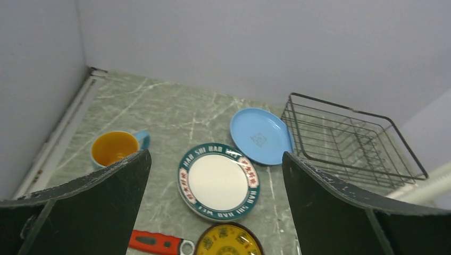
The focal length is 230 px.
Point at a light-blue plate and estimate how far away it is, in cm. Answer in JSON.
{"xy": [262, 137], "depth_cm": 68.0}
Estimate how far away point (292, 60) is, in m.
0.713
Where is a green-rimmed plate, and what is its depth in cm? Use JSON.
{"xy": [218, 176], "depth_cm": 55.9}
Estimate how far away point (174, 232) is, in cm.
46.7
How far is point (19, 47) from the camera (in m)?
0.412
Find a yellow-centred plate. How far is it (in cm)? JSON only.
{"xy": [227, 239], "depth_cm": 48.3}
